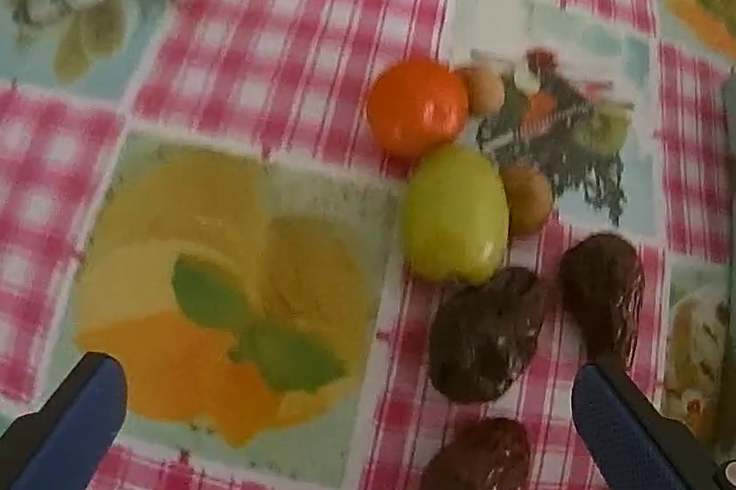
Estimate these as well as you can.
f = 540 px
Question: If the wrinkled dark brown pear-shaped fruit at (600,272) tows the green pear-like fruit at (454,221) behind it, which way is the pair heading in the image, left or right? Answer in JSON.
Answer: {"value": "right"}

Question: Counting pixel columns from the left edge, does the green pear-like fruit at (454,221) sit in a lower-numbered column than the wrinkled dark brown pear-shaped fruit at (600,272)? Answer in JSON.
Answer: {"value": "yes"}

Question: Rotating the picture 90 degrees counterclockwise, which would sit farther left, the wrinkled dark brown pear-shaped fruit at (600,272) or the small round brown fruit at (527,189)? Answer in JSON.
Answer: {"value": "the small round brown fruit"}

